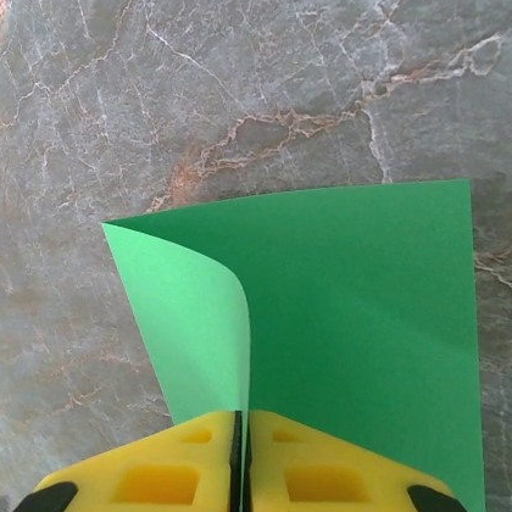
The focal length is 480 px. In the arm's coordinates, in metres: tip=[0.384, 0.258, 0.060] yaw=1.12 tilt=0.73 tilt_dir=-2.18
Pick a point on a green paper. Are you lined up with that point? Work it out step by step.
Green paper: at (355, 274)
Going straight down, the gripper lands at: (334, 360)
Offset right in the picture ≈ 0.003 m
Offset up in the picture ≈ 0.022 m
Picture right, in the arm's axes = (cos(yaw), sin(yaw)) = (cos(1.12), sin(1.12)) = (0.436, 0.900)
Picture up, in the arm's axes = (-sin(yaw), cos(yaw)) = (-0.900, 0.436)
Move = offset right × picture right + offset up × picture up = 0.003 × (0.436, 0.900) + 0.022 × (-0.900, 0.436) = (-0.018, 0.012) m
New position = tip + move = (0.384, 0.258) + (-0.018, 0.012) = (0.366, 0.270) m
Length of the move = √((-0.018)² + 0.012²) = 0.022 m
Lined up (within 0.02 m)? 0.022 ≥ 0.02, so no
